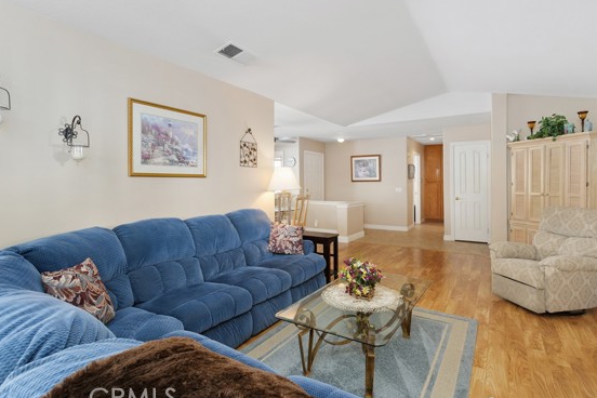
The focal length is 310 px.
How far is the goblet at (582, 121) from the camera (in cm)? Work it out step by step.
Edge pixels: (582, 110), (582, 132)
True size ~ 27.0 cm
Apparent size = 132 - 110 = 22 px
Depth = focal length * true size / apparent size = 310 * 27.0 / 22 = 380.5 cm
